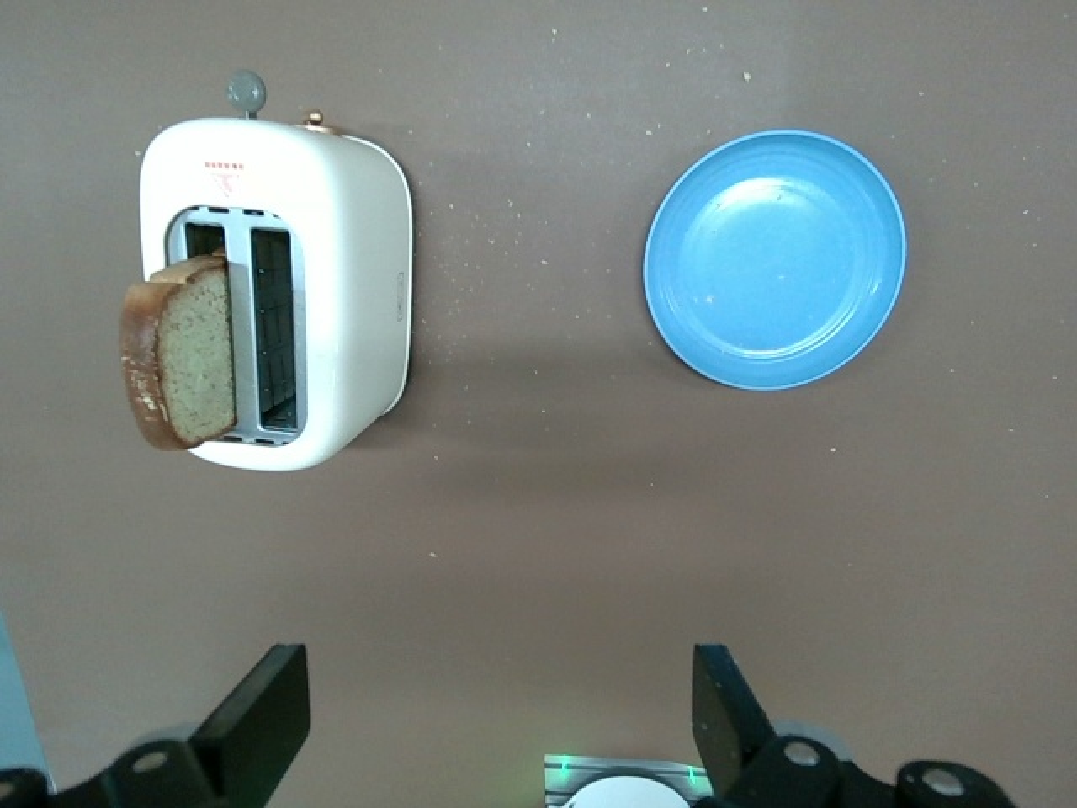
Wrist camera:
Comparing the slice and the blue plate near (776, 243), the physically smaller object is the slice.
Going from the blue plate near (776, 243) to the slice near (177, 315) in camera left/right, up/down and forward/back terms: 38.4 centimetres left, 8.0 centimetres down and 15.9 centimetres back.
